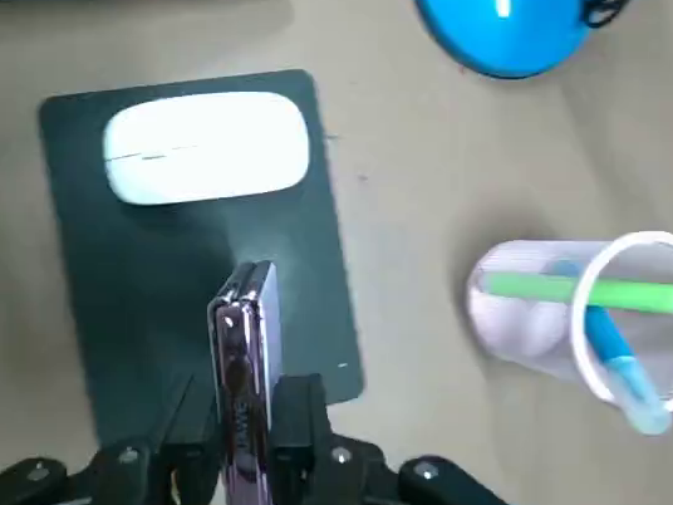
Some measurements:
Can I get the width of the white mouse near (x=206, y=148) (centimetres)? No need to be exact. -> 6
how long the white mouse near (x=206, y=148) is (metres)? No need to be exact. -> 0.11
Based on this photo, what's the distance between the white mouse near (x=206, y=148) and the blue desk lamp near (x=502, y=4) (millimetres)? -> 223
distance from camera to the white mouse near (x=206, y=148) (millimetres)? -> 263
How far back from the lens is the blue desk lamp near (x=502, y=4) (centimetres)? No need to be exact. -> 32
